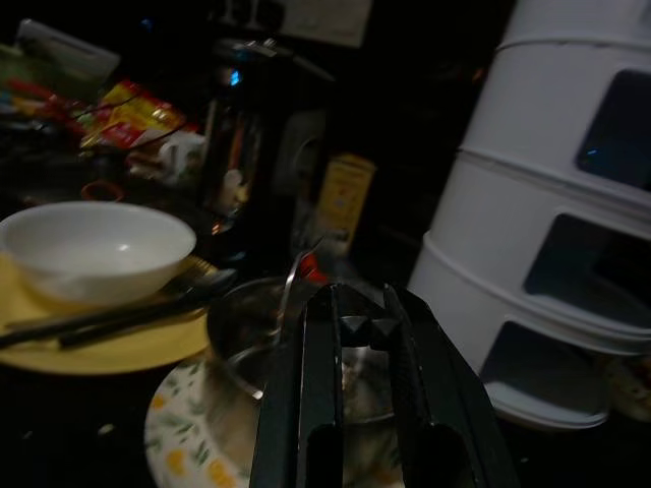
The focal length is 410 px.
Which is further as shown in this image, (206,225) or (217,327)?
(206,225)

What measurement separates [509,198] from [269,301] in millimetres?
216

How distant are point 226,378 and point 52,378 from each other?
5.30 inches

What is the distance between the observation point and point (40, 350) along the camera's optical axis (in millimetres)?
280

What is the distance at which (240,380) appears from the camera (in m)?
0.220

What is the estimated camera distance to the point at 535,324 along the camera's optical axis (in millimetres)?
344

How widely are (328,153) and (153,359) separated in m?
0.410

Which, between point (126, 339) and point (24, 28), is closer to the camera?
point (126, 339)

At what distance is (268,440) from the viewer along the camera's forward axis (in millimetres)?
63

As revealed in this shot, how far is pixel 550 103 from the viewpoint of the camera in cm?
31.9

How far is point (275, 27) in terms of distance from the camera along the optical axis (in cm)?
73.3

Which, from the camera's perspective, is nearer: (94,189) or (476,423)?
(476,423)

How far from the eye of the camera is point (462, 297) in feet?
1.237

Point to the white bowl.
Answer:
(98, 249)

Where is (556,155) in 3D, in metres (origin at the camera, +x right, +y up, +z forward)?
(0.179, 0.062, 0.318)

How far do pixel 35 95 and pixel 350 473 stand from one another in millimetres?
917

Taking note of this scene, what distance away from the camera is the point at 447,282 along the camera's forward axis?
15.50 inches

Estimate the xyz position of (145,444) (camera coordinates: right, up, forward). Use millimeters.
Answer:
(-109, -127, 246)
